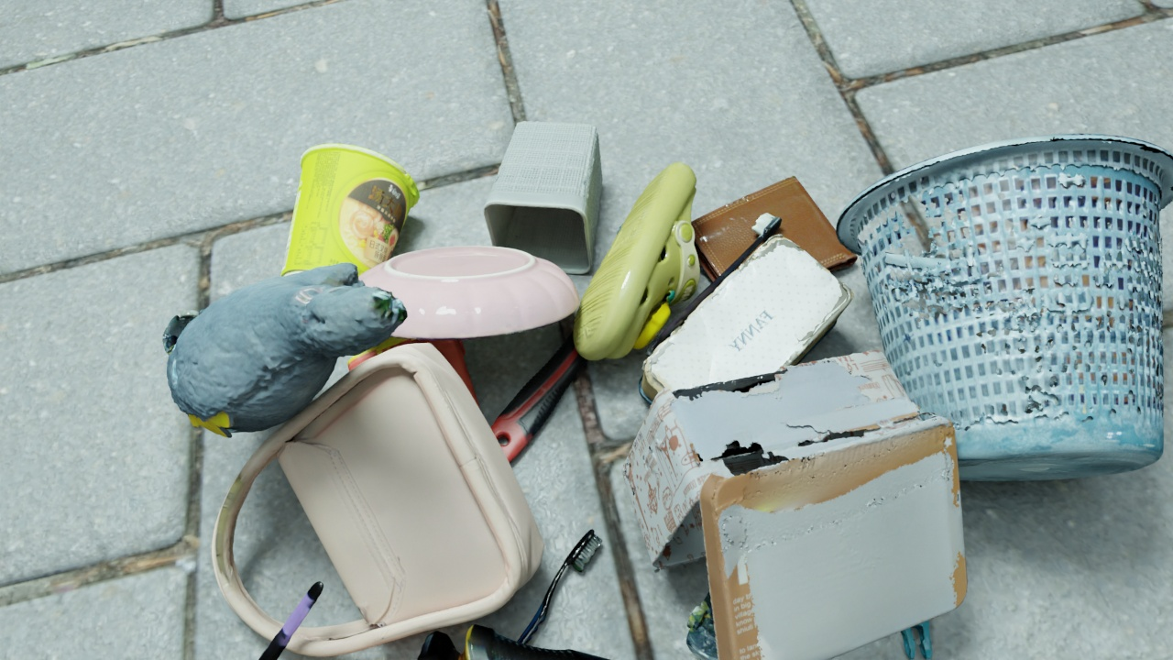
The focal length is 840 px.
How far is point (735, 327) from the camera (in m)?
0.639
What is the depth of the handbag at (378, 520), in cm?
60.5
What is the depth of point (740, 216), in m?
0.735
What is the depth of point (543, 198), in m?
0.725
